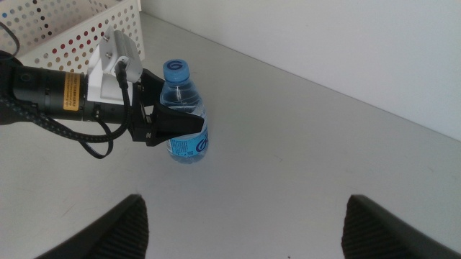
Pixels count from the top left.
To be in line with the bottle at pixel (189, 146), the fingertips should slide 7.0 cm to the left.
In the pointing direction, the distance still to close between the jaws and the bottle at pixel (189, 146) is 34.7 cm.
